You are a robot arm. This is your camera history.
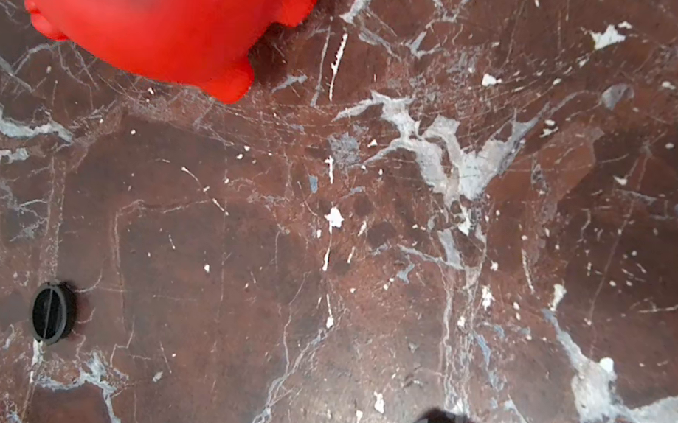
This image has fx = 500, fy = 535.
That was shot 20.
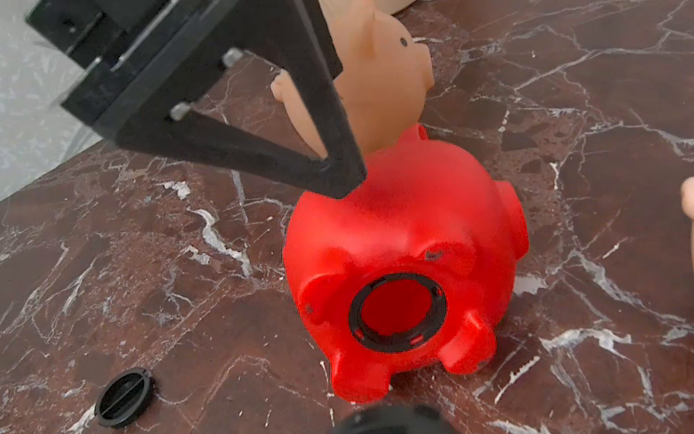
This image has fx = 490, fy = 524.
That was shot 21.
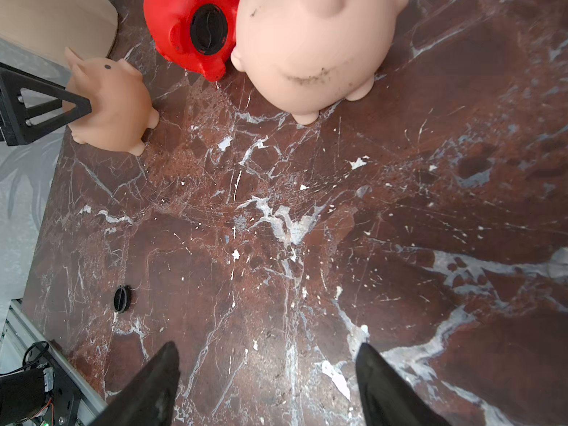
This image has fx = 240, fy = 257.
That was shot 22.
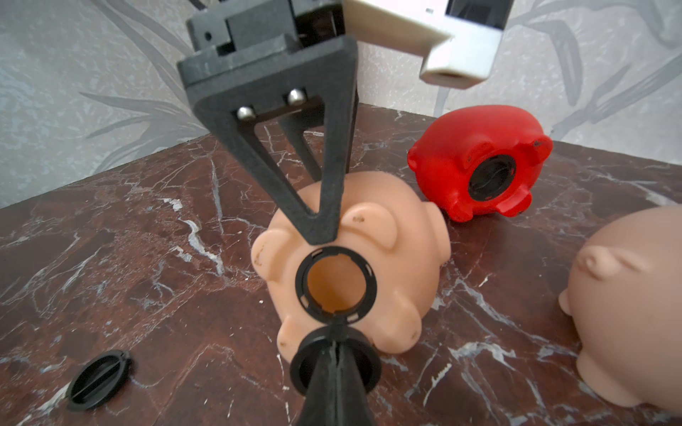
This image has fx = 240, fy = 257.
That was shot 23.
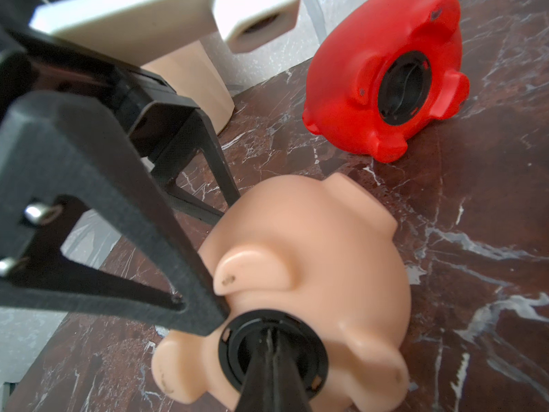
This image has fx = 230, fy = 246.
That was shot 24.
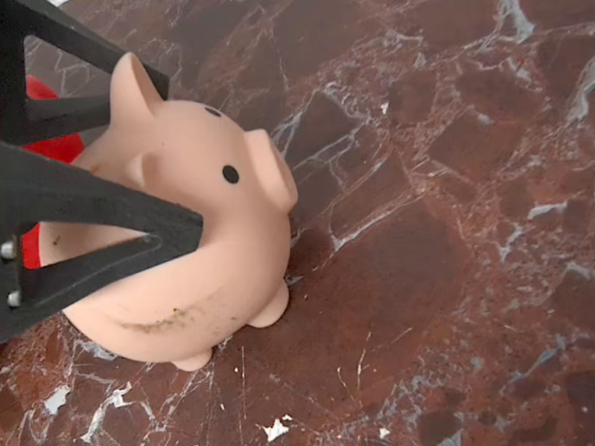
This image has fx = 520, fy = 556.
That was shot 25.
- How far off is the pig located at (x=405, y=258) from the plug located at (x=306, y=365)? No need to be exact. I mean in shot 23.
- About 3 in, straight-line.
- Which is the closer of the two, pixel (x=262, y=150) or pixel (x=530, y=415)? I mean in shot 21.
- Going with pixel (x=262, y=150).
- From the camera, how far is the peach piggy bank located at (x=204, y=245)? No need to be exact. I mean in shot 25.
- Its depth is about 8 in.
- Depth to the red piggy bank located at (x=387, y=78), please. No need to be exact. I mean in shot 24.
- Around 6 in.
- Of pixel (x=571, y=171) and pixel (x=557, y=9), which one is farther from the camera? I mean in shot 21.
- Farther: pixel (x=557, y=9)
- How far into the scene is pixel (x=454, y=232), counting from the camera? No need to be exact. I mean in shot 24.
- Estimated at 6 in.
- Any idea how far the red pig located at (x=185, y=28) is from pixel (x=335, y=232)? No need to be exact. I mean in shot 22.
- 9 in or so.
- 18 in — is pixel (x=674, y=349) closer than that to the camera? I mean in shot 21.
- Yes
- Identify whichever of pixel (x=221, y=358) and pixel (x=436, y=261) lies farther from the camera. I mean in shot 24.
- Pixel (x=436, y=261) is the more distant one.
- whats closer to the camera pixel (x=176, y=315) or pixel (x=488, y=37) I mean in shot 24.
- Pretty sure it's pixel (x=176, y=315).
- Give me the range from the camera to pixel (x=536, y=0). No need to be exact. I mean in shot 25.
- 11 in or so.
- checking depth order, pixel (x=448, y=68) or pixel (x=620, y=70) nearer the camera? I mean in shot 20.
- Pixel (x=620, y=70) is nearer the lens.
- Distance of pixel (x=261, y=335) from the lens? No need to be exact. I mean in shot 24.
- 3 in from the camera.
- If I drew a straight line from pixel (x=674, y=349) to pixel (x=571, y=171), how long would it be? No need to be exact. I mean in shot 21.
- It's about 5 in.
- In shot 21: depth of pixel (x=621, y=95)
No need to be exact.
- I'd estimate 14 in.
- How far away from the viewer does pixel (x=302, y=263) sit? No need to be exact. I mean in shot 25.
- Around 11 in.
